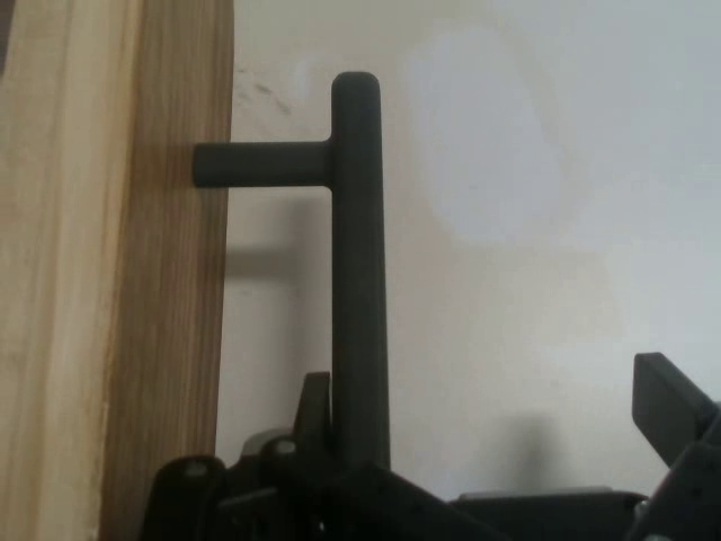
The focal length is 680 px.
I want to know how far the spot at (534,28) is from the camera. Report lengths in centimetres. Approximately 29.8 centimetres.
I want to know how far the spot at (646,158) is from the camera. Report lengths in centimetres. Approximately 28.1 centimetres.
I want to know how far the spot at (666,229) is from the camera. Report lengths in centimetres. Approximately 27.2 centimetres.
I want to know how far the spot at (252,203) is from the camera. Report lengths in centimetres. Approximately 27.1 centimetres.
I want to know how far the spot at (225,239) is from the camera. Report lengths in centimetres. Approximately 26.2 centimetres.
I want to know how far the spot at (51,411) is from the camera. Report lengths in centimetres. Approximately 10.5 centimetres.
